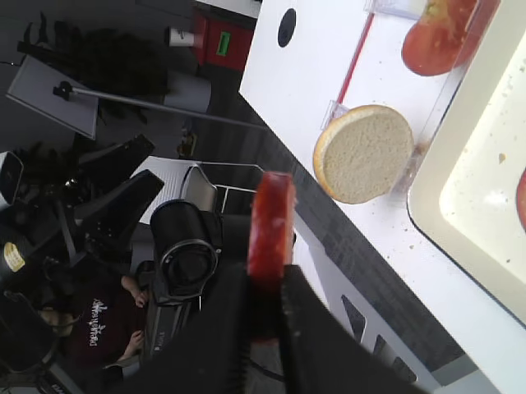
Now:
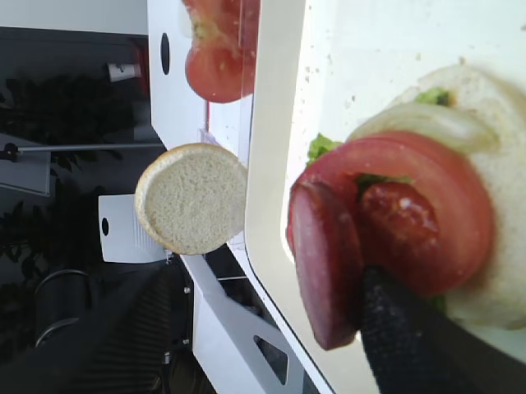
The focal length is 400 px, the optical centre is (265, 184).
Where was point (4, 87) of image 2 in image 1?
[51, 28]
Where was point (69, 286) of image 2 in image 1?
[187, 214]
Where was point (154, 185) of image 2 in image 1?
[340, 133]
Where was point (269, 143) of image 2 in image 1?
[461, 117]
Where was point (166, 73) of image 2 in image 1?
[283, 45]
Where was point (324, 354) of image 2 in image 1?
[503, 294]
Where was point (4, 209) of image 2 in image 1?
[22, 146]
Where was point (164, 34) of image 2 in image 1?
[291, 9]
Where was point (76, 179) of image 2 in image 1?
[98, 132]
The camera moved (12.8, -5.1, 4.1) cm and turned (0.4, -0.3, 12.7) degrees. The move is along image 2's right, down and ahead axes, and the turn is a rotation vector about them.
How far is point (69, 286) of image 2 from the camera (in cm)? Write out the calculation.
In image 1: (187, 214)
Lens distortion: small
Corrected for the turn = (187, 214) rotated by (-0.4, 0.3, -12.7) degrees = (198, 233)
Shift in x = 198 - 69 = 129 px
Pixels from centre = 198 - 265 = -67 px
Depth = (focal length × move right - pixels from centre × move ahead) / shift = (400 × 12.8 - (-67) × 4.1) / 129 = (5120 - (-274.7)) / 129 = 5394.7 / 129 = 41.8 cm
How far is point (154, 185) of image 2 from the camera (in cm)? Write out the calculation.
In image 1: (340, 133)
Lens distortion: small
Corrected for the turn = (340, 133) rotated by (-0.4, 0.3, -12.7) degrees = (329, 120)
Shift in x = 329 - 154 = 175 px
Pixels from centre = 329 - 265 = 64 px
Depth = (focal length × move right - pixels from centre × move ahead) / shift = (400 × 12.8 - 64 × 4.1) / 175 = (5120 - 262.4) / 175 = 4857.6 / 175 = 27.8 cm
